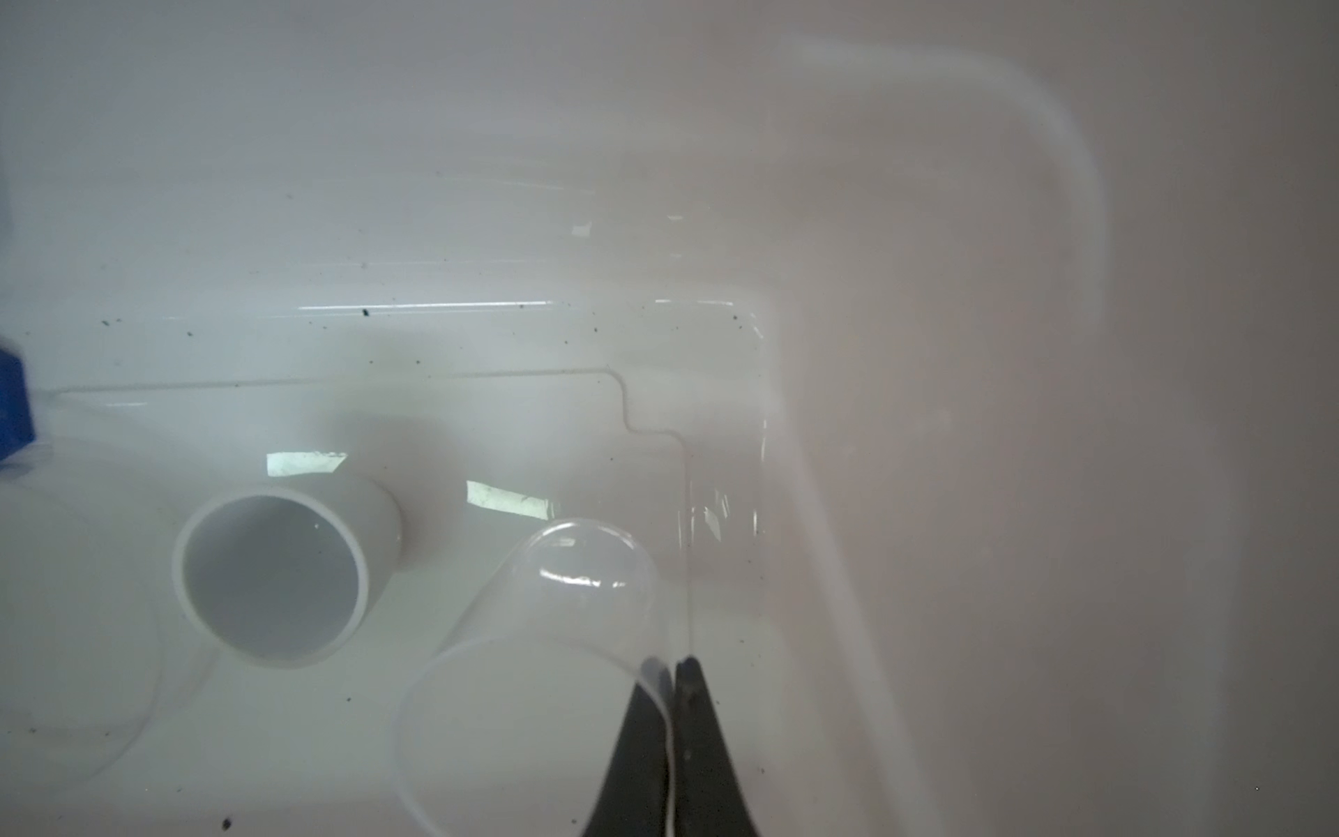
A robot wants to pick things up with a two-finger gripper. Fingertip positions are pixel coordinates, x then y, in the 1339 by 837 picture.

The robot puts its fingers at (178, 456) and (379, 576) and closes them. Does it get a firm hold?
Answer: No

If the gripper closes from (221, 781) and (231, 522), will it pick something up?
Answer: No

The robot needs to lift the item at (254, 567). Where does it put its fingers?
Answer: [[265, 437], [407, 628]]

